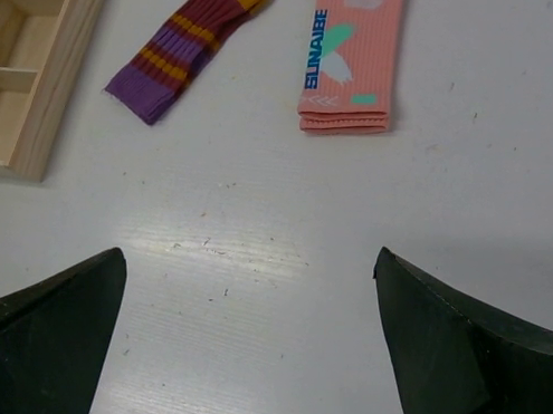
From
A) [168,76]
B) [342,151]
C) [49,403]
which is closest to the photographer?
[49,403]

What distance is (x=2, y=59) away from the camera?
53.3 centimetres

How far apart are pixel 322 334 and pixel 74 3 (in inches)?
17.72

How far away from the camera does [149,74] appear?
470 mm

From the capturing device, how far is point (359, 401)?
34.6cm

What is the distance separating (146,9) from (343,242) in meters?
0.367

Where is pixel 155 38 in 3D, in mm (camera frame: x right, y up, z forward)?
(-134, 187, 481)

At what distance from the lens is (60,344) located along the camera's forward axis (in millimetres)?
103

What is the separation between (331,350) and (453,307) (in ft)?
0.928

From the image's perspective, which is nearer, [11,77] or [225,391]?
[225,391]

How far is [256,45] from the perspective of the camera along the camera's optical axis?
46.8 cm

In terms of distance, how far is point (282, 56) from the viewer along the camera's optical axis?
456 millimetres

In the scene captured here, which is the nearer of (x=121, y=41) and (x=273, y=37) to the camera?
(x=273, y=37)

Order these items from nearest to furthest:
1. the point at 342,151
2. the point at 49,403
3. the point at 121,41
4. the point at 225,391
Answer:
the point at 49,403 → the point at 225,391 → the point at 342,151 → the point at 121,41

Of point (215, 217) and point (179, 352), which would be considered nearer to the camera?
point (179, 352)

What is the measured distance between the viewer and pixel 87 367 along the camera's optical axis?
11.8 centimetres

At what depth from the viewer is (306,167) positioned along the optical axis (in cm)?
41.4

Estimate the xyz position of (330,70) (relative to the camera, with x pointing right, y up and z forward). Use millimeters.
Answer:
(51, 129, 418)

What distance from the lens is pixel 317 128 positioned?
41.0 centimetres

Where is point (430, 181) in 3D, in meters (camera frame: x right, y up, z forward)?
(0.134, 0.022, 0.384)

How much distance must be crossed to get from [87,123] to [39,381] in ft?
1.465

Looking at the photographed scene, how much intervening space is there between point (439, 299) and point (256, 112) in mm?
367

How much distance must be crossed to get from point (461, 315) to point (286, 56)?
16.00 inches
